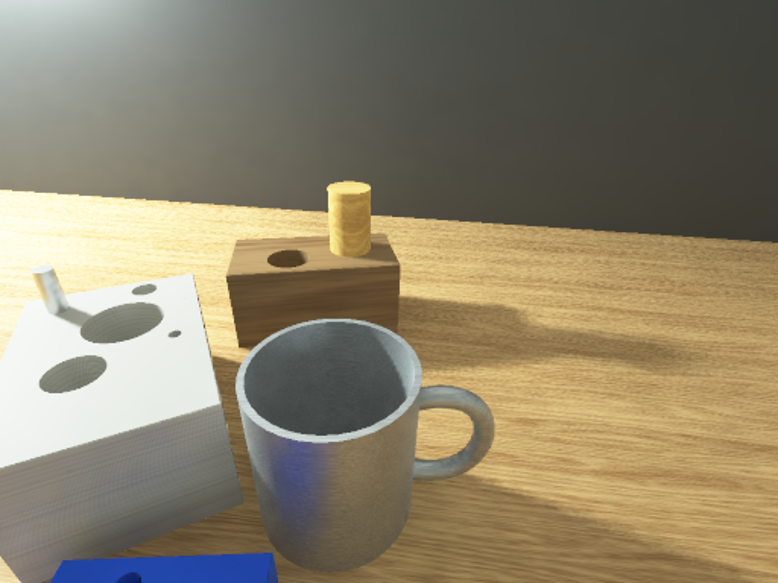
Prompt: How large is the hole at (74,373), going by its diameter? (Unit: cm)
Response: around 2.6 cm

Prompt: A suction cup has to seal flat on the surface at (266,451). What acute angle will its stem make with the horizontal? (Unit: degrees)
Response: around 0°

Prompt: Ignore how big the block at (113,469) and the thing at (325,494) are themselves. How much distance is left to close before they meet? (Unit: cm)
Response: around 0.9 cm

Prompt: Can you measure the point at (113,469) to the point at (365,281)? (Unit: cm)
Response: around 19.1 cm

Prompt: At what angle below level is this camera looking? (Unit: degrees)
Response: around 30°

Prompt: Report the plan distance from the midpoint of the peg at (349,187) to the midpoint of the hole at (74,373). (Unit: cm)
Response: around 19.8 cm

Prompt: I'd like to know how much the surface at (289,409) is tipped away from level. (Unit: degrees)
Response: around 90°

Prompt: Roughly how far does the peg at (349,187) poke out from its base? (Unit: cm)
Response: around 5.0 cm

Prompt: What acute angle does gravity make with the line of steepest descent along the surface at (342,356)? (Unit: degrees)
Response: around 0°

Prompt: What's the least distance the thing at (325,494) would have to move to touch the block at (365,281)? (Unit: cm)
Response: around 9.7 cm

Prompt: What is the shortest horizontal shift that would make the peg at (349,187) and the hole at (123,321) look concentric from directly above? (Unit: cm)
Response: around 16.5 cm

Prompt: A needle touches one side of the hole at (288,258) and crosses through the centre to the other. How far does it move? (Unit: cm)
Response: around 3.2 cm

